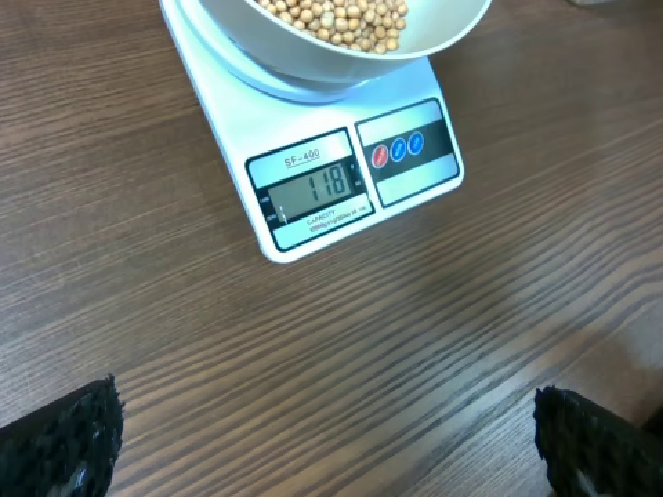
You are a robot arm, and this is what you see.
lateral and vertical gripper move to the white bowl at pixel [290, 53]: 2 centimetres to the left, 6 centimetres up
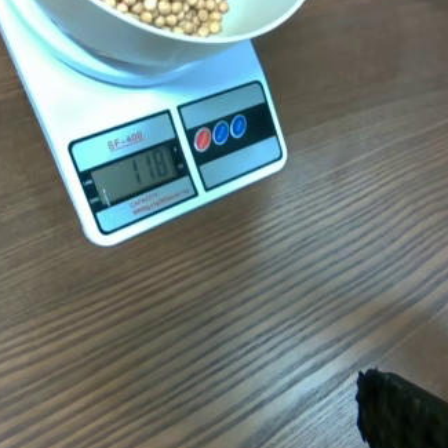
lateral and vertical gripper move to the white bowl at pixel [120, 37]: 2 centimetres to the left, 6 centimetres up
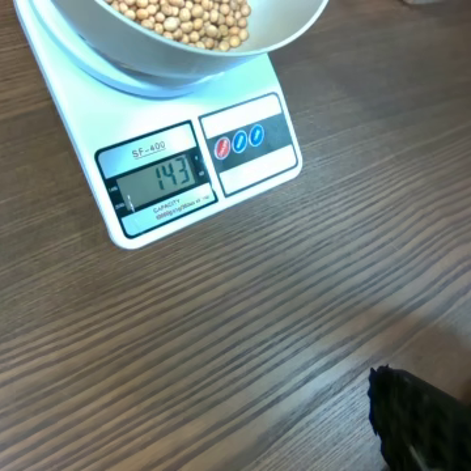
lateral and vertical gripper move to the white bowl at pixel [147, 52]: 2 centimetres to the left, 6 centimetres up
